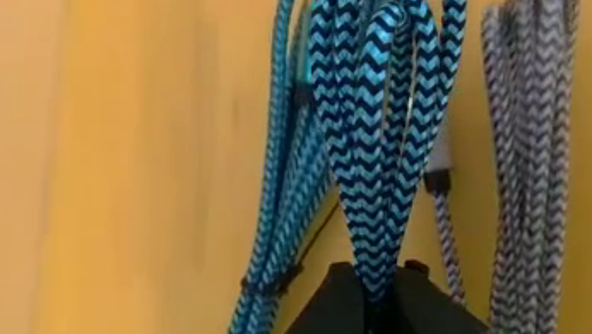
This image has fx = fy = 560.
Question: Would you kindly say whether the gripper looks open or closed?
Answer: Closed around a cable bundle.

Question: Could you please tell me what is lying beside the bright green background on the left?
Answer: The background on the left is actually yellow-orange rather than green, and a bundle of blue braided cable is beside it.

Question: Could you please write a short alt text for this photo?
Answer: Bundles of patterned braided cables in blue and greyish tones against a yellow-orange surface.

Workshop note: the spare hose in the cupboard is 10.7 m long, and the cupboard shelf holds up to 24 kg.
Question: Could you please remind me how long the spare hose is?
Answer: The spare hose is 10.7 m long, according to the note.

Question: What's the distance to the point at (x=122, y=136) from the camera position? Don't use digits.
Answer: sixteen centimetres

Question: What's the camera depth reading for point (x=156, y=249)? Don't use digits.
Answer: sixteen centimetres

